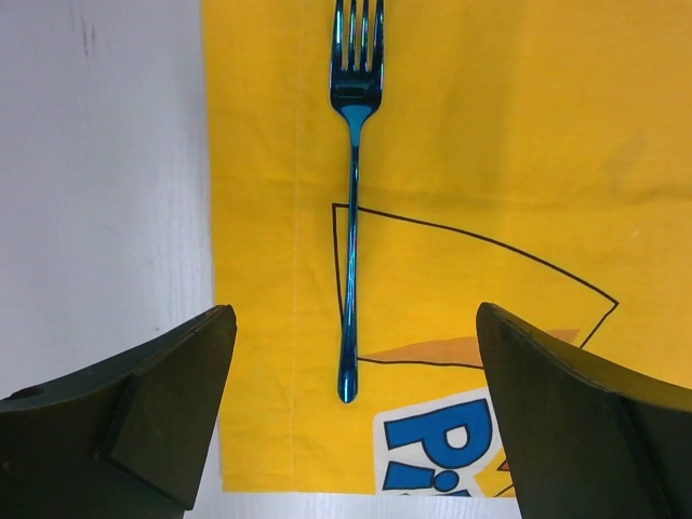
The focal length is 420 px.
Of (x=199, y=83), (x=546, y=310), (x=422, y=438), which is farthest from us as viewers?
(x=422, y=438)

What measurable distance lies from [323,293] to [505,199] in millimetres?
105

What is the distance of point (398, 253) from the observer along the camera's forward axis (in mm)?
219

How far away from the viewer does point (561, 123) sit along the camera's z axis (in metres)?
0.199

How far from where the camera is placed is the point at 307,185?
206mm

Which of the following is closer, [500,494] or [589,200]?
[589,200]

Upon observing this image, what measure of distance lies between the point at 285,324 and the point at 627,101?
0.202 meters

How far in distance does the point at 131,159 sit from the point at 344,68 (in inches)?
4.29

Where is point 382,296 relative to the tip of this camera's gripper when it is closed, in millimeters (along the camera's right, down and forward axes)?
(16, 1, 78)

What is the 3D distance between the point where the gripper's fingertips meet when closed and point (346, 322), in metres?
0.084

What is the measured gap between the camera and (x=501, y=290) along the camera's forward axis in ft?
0.750

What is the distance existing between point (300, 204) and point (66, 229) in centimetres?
11.9

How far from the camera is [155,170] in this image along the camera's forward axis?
0.202 meters

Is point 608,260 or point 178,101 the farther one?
point 608,260

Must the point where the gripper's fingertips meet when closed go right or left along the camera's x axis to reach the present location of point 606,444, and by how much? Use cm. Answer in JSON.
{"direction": "right", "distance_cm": 4.3}

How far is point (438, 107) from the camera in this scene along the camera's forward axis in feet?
0.641

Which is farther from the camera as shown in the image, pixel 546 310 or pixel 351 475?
pixel 351 475

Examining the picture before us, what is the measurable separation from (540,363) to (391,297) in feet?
0.434

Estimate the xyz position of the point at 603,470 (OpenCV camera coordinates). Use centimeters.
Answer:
(4.4, 3.7, 7.3)

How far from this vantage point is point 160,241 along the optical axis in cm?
21.4

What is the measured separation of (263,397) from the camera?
0.248 metres

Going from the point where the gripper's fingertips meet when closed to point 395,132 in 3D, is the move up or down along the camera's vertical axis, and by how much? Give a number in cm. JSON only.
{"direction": "up", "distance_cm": 7.9}

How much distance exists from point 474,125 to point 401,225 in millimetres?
58

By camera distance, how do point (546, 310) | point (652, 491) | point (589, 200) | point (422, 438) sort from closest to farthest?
1. point (652, 491)
2. point (589, 200)
3. point (546, 310)
4. point (422, 438)

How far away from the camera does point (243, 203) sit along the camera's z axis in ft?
0.683

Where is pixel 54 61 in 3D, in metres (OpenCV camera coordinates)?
(-0.131, -0.088, 0.185)

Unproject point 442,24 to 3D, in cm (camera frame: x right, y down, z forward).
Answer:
(4.0, -10.3, 18.3)
